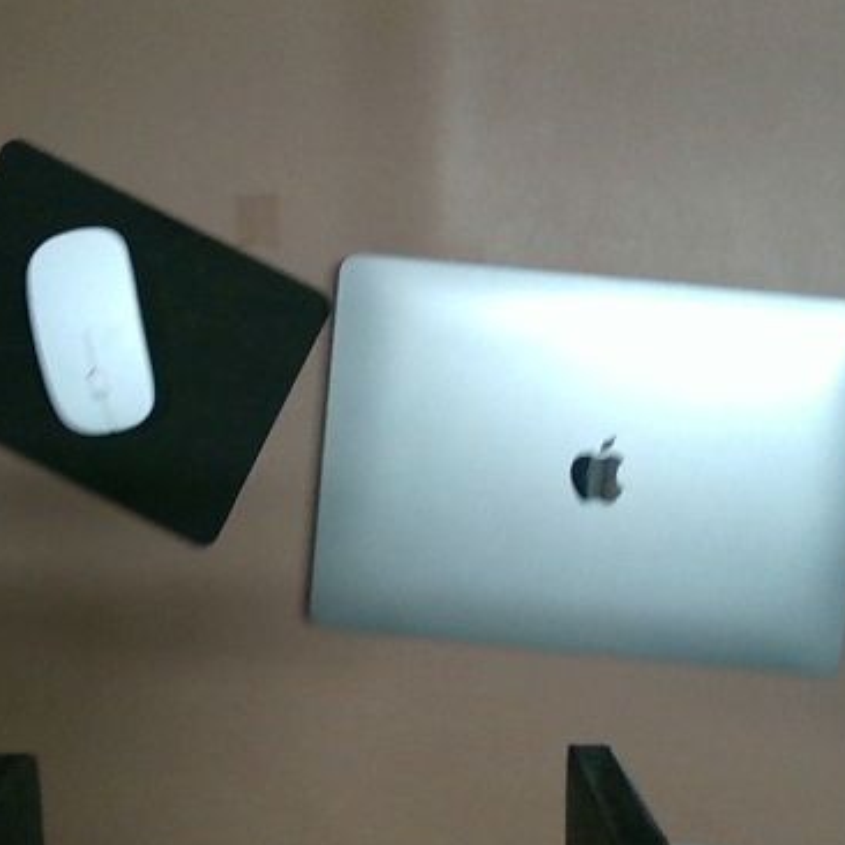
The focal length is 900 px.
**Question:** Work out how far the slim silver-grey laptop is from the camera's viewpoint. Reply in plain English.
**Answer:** 49.9 cm from the camera.

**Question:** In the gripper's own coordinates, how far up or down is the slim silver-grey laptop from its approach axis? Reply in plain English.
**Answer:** That's 1.6 cm up, gripper frame.

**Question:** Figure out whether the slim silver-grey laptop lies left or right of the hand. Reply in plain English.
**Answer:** The answer is right.

